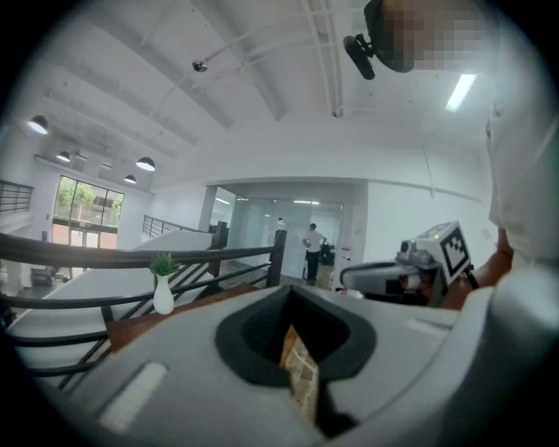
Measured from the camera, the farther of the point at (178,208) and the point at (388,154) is the point at (178,208).
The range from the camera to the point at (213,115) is 2.43 m.
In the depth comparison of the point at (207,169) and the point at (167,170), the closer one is the point at (207,169).
